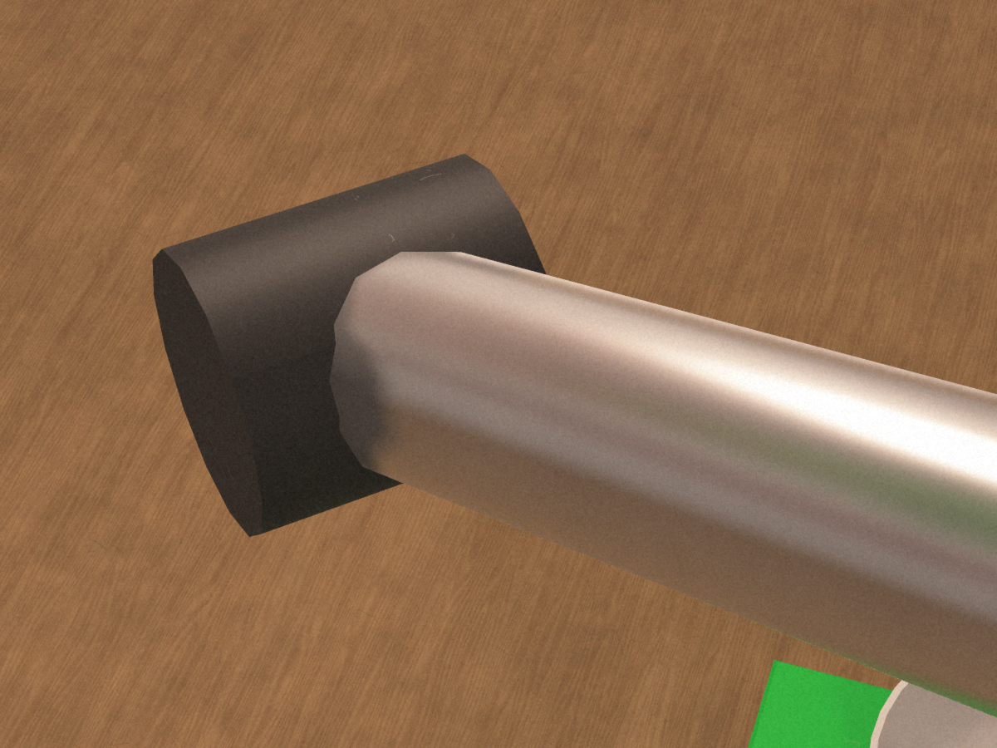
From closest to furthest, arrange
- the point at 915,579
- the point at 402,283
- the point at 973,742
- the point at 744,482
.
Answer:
the point at 915,579 < the point at 744,482 < the point at 402,283 < the point at 973,742

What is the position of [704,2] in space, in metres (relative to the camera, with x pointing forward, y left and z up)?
(2.654, -0.229, 0.412)

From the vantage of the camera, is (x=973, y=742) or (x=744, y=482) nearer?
(x=744, y=482)

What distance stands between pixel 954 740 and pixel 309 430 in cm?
50.4

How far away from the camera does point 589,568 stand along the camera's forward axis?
2.114 meters

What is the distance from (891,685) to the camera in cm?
203.0

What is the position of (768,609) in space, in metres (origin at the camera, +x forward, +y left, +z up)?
(0.507, -0.057, -0.050)

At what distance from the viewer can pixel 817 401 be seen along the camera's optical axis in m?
0.500

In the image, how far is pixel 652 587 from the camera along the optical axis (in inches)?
82.67

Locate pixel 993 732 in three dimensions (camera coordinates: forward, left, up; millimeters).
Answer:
(1036, -214, -155)

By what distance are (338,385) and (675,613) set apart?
4.911 ft

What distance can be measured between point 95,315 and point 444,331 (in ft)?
5.836

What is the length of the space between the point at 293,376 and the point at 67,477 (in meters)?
1.612

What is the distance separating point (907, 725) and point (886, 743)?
0.065 feet

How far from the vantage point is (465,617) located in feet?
6.814

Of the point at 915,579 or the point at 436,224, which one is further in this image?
the point at 436,224

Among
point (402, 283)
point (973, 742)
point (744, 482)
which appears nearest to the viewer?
point (744, 482)

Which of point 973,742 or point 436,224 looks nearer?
point 436,224

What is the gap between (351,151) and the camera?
8.151 ft

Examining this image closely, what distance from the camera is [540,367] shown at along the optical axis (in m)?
0.556

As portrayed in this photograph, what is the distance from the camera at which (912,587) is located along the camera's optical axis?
18.28 inches

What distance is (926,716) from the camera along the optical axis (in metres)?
1.019

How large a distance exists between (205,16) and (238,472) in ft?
6.751
